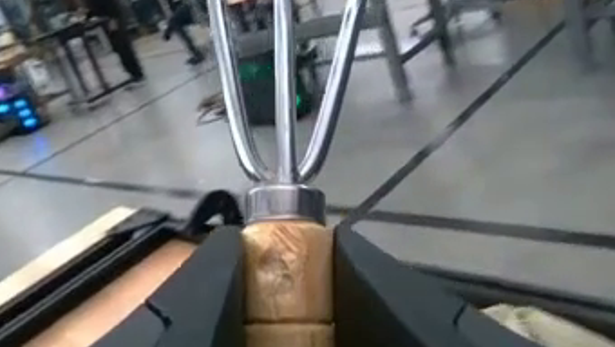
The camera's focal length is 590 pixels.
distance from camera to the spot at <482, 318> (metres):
0.07
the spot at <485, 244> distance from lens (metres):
2.02
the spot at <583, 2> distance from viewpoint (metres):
3.10
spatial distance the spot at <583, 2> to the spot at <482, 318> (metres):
3.43
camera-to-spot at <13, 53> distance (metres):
5.48
